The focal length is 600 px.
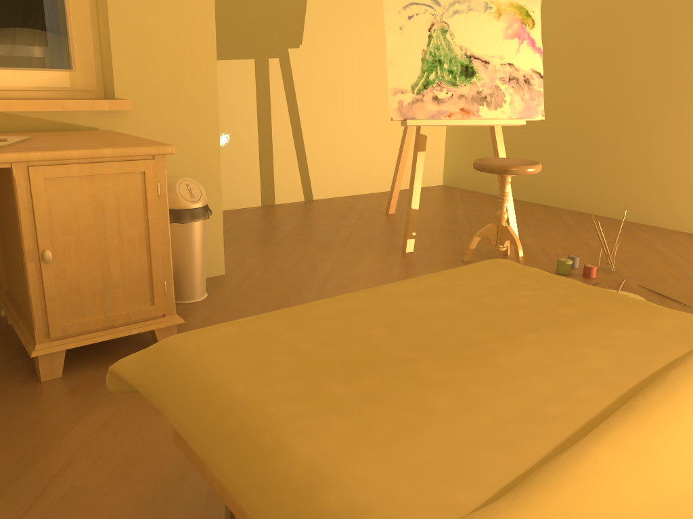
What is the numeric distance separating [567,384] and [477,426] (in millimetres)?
234

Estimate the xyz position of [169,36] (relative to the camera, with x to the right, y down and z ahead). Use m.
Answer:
(-0.75, -0.94, 2.54)

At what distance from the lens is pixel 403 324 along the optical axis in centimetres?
130

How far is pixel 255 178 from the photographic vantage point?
454 cm

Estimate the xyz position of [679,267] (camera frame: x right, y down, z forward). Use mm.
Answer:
(1809, 46, 3258)

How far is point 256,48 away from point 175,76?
1.85 metres

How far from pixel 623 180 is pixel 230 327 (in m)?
3.91

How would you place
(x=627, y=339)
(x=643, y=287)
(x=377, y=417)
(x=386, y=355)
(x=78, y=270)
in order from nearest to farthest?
(x=377, y=417)
(x=386, y=355)
(x=627, y=339)
(x=78, y=270)
(x=643, y=287)

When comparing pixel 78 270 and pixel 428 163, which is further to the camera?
pixel 428 163

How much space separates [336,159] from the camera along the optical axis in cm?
496

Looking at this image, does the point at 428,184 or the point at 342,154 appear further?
the point at 428,184

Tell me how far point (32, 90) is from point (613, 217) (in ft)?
12.7

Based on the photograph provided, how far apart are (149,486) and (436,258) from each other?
2.21 m

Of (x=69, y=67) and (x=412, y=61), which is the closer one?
(x=69, y=67)

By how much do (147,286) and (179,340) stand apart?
0.90 m

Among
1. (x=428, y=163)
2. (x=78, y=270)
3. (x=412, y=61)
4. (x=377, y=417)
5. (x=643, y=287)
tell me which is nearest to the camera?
(x=377, y=417)

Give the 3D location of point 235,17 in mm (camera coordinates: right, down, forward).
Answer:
(-769, -1675, 4144)

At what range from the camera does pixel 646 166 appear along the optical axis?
4.22 meters

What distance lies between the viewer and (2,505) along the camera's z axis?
134 centimetres

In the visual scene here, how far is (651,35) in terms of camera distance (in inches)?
160

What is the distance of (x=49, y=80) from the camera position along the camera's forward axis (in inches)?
95.2

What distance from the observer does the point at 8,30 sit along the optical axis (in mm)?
2318

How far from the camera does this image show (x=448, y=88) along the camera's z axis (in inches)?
133
